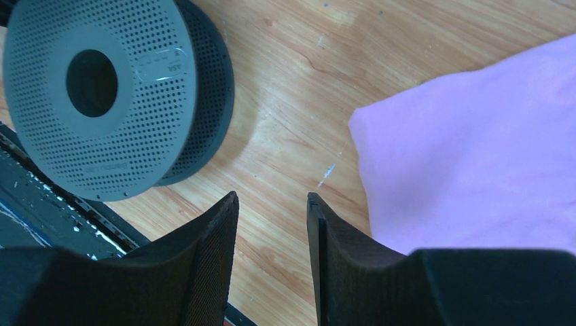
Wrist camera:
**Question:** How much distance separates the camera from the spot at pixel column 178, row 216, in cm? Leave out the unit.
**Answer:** 31.1

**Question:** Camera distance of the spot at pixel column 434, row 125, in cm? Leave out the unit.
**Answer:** 20.9

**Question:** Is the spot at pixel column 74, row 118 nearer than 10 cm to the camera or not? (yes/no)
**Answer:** No

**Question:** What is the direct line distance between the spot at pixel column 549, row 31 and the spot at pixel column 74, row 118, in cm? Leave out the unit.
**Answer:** 37.8

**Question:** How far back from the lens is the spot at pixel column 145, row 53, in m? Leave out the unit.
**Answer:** 0.222

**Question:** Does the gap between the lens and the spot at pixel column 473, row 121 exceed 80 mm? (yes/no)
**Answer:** Yes

